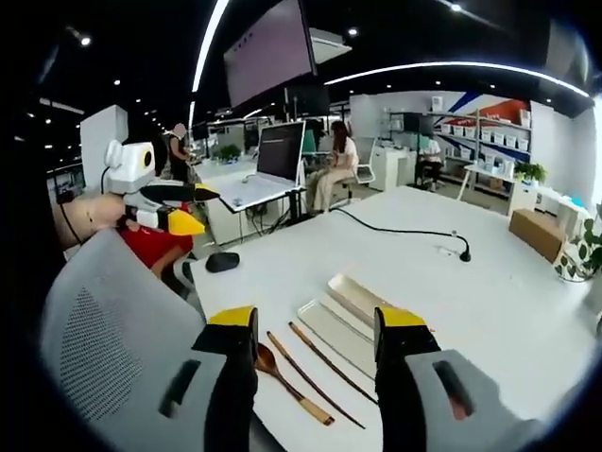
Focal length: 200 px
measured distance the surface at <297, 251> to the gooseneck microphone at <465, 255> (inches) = 19.4
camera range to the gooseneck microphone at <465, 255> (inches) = 16.4
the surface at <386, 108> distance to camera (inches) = 204.9
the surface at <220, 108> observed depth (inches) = 172.5
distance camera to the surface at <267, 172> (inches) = 34.4
